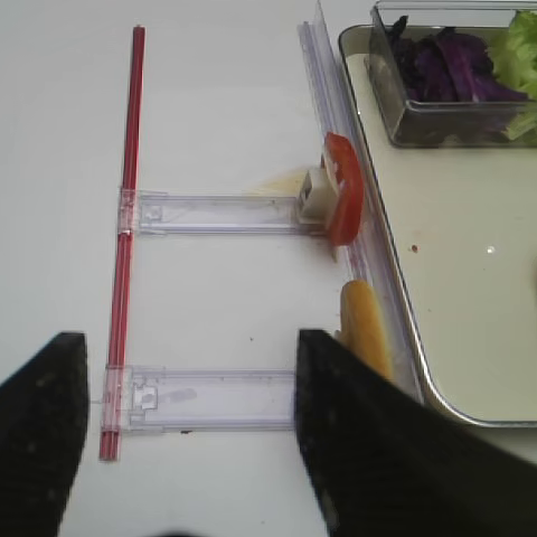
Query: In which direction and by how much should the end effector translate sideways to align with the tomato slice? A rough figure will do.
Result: Right 105 millimetres
